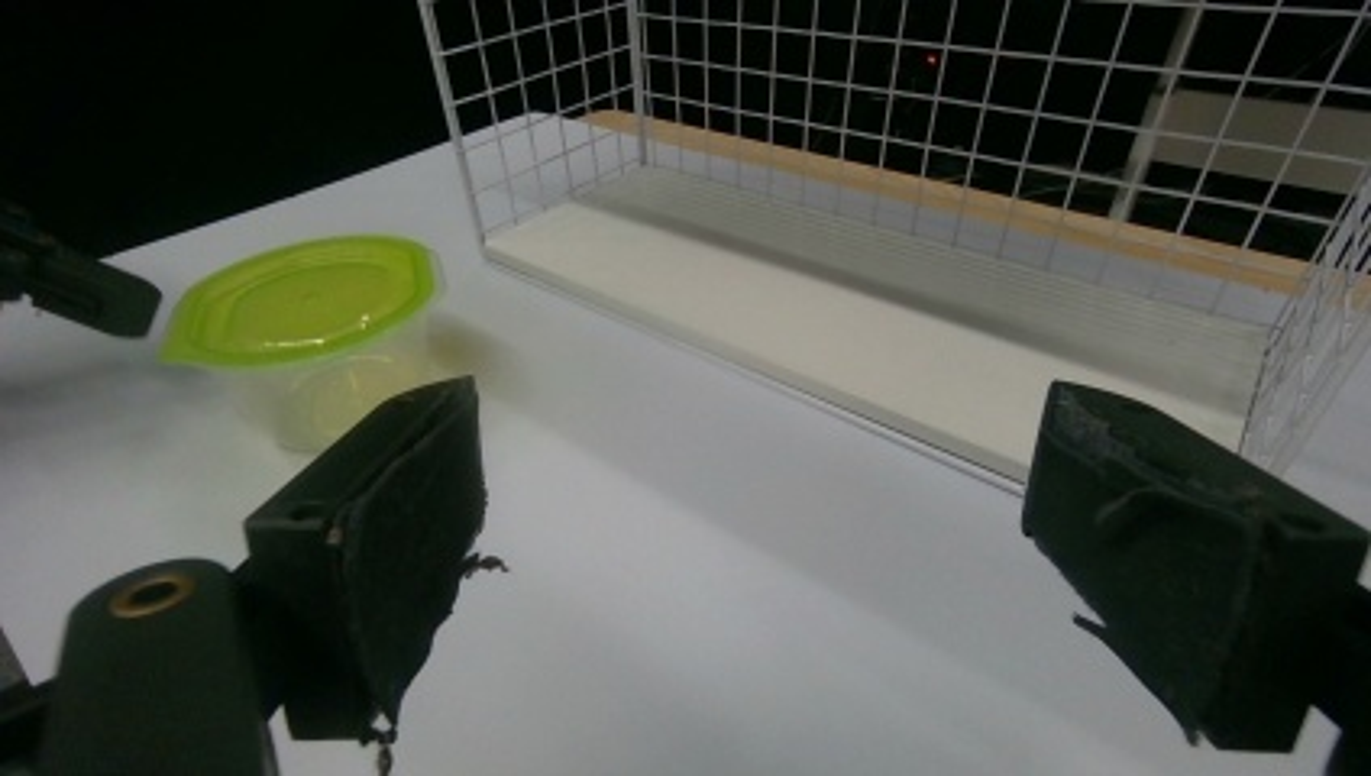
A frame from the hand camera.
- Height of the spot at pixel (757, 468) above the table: 0 centimetres.
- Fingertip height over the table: 13 centimetres.
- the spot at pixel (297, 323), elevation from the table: 6 centimetres.
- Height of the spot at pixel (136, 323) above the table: 5 centimetres.
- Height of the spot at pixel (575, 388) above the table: 0 centimetres.
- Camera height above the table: 21 centimetres.
